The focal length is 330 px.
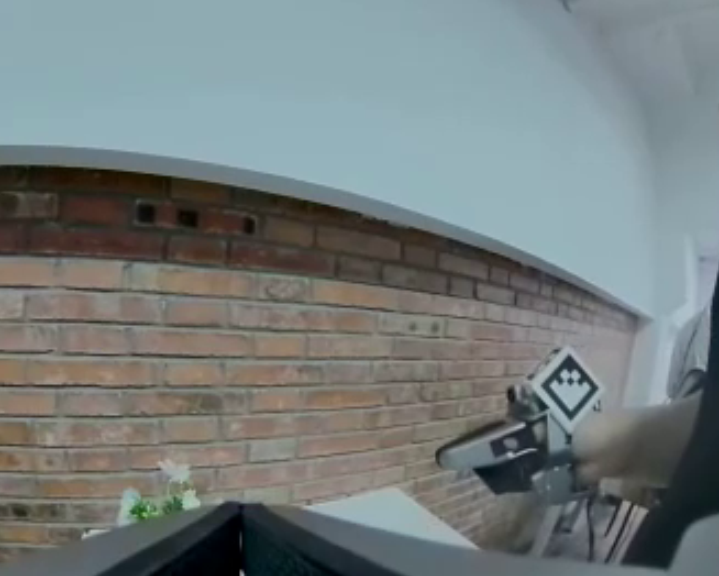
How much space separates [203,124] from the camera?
1.407 feet

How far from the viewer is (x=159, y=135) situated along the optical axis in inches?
15.32

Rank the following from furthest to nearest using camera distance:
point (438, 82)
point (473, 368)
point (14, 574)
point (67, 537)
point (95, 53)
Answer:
1. point (473, 368)
2. point (438, 82)
3. point (67, 537)
4. point (95, 53)
5. point (14, 574)

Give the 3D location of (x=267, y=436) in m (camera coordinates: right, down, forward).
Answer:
(-0.180, 0.314, 0.638)

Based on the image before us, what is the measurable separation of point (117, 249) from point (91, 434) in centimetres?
34.9

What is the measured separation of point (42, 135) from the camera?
289 mm

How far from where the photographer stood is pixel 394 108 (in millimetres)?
659

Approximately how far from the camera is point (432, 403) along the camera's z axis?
0.949 metres

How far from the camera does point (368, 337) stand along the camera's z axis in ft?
2.616

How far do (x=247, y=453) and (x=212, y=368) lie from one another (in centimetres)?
21.0

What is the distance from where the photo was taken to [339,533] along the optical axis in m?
0.078

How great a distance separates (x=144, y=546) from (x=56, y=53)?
1.925 feet

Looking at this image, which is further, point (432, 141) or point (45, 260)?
point (432, 141)

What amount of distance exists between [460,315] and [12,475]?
1162mm

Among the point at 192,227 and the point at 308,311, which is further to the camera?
the point at 308,311

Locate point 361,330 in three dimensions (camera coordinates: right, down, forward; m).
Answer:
(0.007, 0.098, 0.786)

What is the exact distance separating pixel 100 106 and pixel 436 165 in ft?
2.053

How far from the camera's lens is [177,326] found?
527mm

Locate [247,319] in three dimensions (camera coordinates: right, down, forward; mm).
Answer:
(-212, 59, 613)

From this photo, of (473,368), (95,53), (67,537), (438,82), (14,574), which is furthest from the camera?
(473,368)

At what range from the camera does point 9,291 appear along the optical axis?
342 millimetres

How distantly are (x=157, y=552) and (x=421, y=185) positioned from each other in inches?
28.20

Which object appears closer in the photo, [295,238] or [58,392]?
[58,392]
